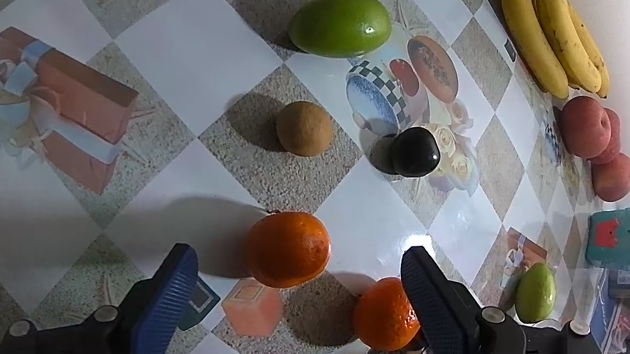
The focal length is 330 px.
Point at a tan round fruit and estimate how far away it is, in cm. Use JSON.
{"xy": [305, 127], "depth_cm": 14.7}
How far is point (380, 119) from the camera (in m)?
0.192
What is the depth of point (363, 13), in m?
0.155
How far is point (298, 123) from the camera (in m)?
0.147
